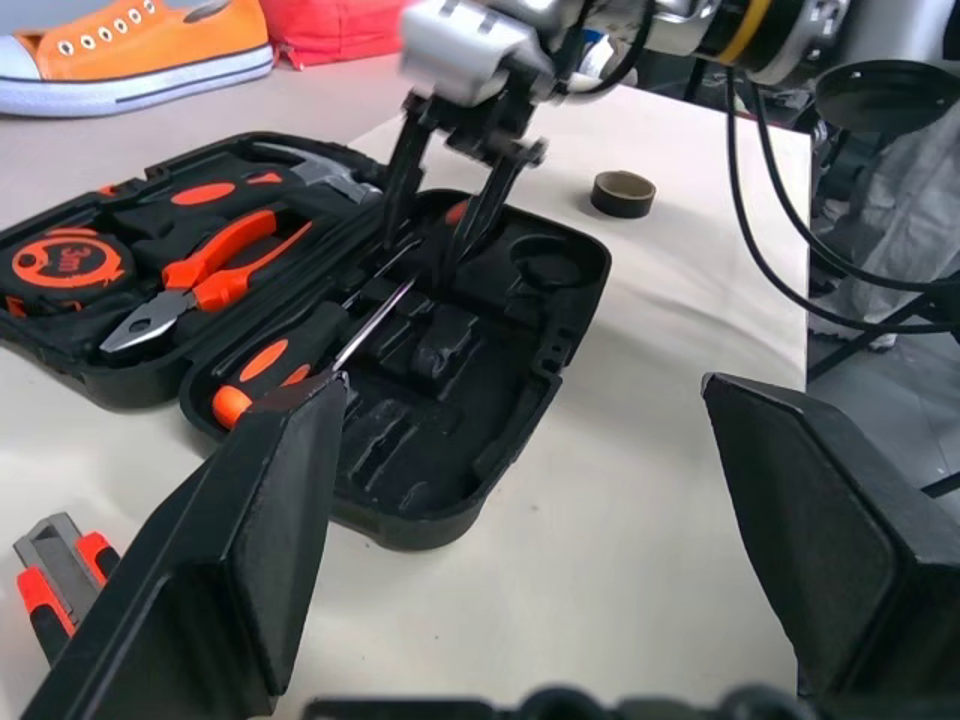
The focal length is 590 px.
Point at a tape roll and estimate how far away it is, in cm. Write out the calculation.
Position in the image: (621, 194)
Edge pixels: (594, 186), (651, 202)
Apparent span = sqrt((651 - 594)^2 + (202 - 186)^2) = 59 px
Physical span: about 4.3 cm
Depth = focal length * physical span / apparent span = 590 * 4.3 / 59 = 43.0 cm
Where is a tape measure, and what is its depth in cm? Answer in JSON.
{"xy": [57, 270], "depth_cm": 26.6}
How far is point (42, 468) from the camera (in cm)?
22.1
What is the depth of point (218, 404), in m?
0.24
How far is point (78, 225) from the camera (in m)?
0.30
